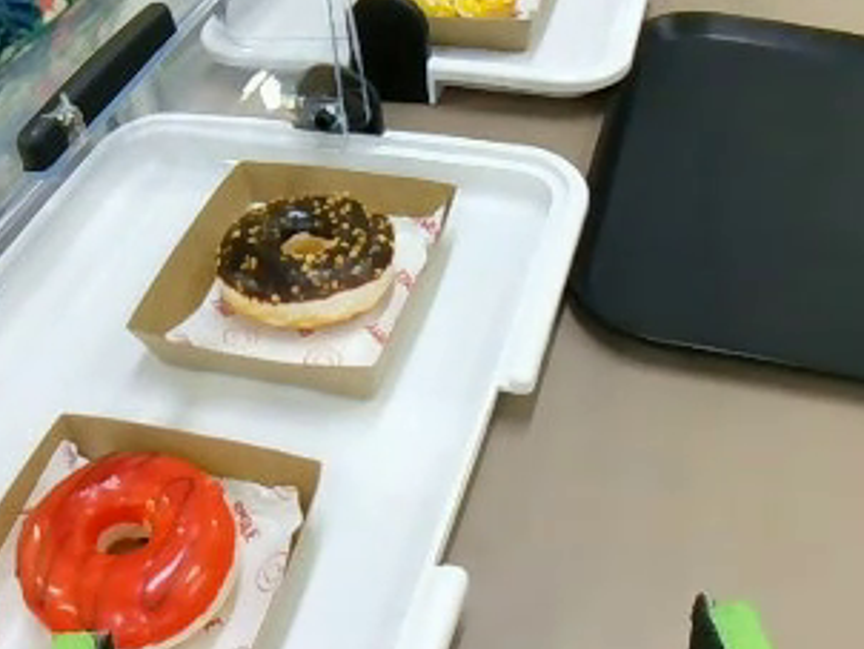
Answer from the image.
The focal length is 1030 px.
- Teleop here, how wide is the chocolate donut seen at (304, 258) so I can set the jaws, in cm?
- 9.0 centimetres
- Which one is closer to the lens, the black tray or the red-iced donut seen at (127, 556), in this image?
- the red-iced donut
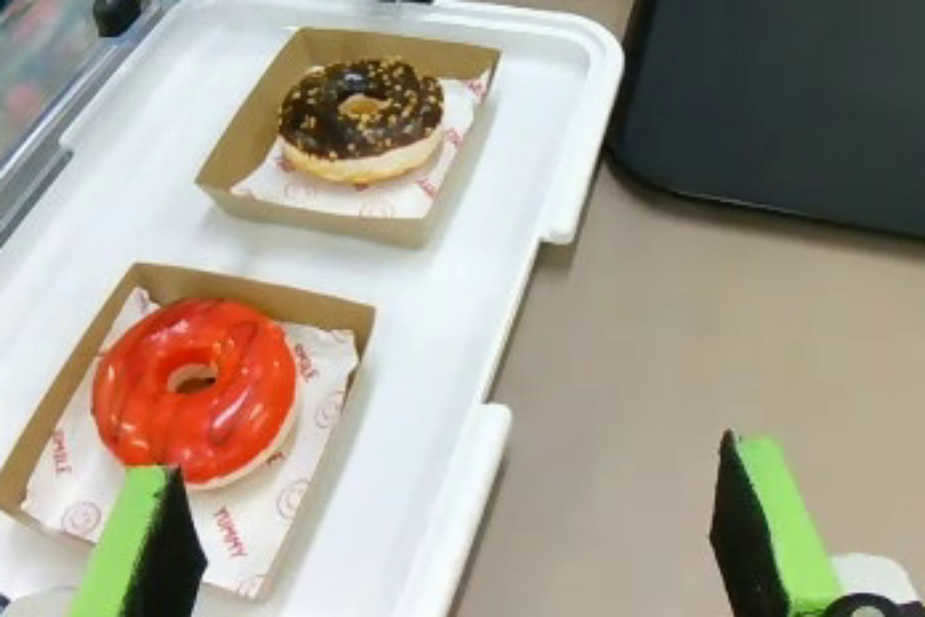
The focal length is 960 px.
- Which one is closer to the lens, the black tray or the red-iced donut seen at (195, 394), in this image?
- the red-iced donut
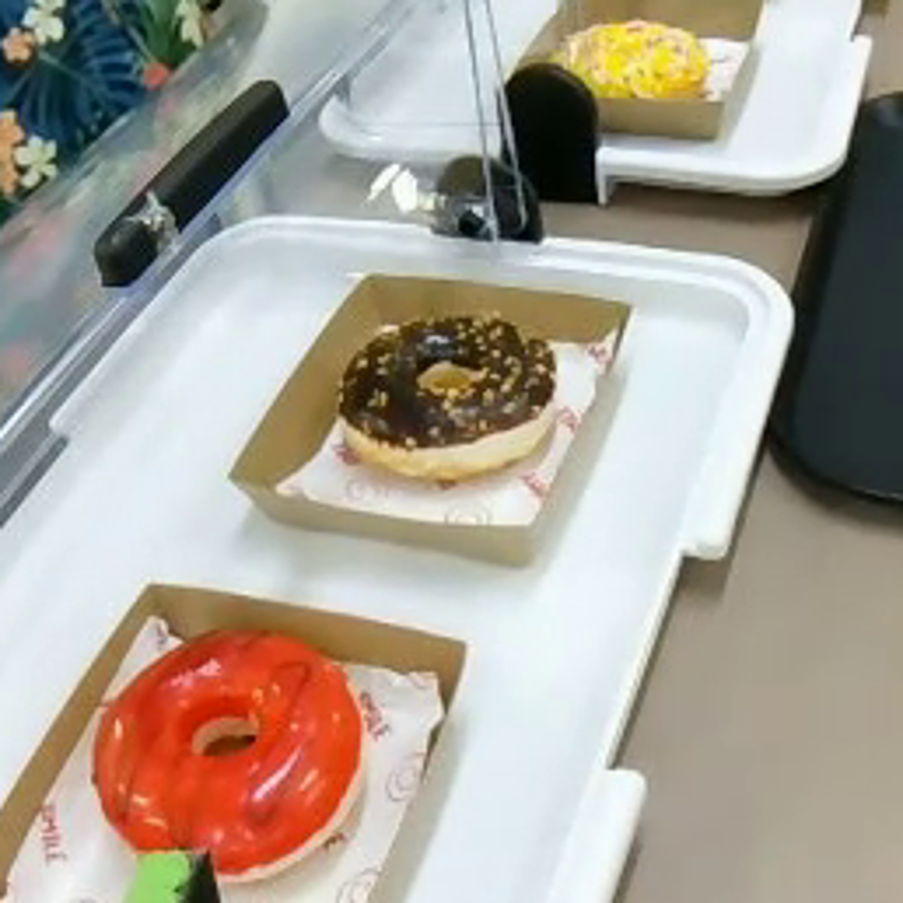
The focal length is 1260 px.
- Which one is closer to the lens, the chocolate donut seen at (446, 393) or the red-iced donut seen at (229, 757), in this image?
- the red-iced donut
